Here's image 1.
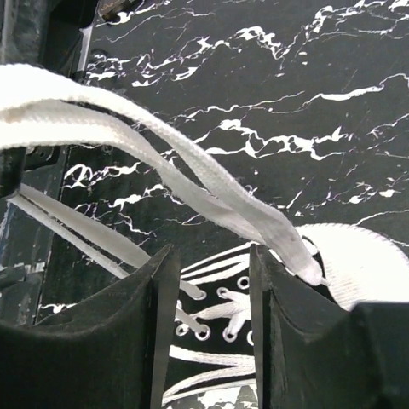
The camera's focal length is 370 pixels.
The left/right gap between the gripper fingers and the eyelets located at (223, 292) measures 3 millimeters right.
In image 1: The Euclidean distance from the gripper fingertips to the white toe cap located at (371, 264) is 109 millimeters.
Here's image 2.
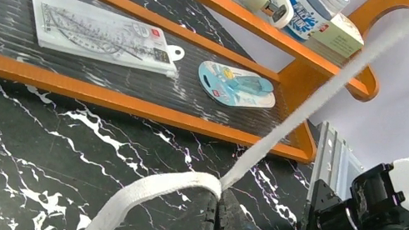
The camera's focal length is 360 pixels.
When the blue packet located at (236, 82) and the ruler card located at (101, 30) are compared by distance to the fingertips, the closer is the ruler card.
